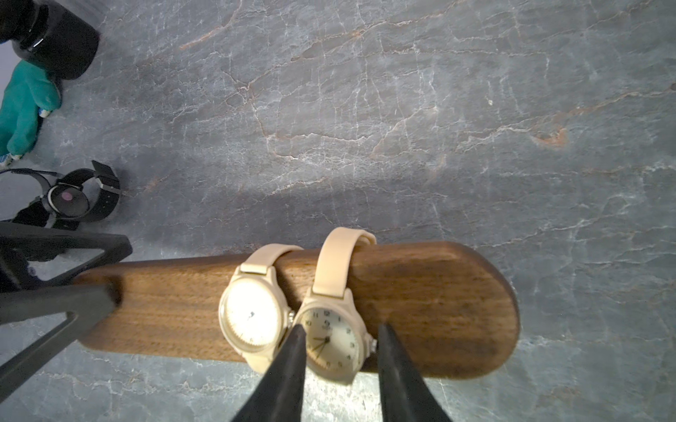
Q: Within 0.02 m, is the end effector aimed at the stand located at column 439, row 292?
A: no
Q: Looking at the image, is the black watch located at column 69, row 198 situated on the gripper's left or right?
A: left
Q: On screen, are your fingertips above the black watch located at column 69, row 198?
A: no
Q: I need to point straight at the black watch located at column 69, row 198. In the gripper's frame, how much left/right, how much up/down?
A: 0.317 m to the left; 0.029 m down
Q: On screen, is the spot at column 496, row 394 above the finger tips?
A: no
